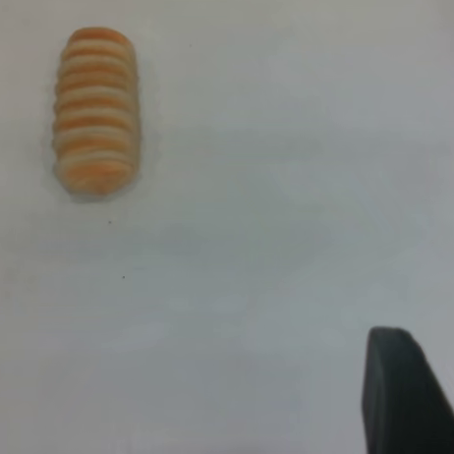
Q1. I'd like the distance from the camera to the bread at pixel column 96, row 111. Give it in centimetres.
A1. Around 44 centimetres.

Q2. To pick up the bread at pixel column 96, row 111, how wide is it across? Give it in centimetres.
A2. Best guess: 6 centimetres.

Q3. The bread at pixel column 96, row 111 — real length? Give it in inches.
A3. around 6 inches

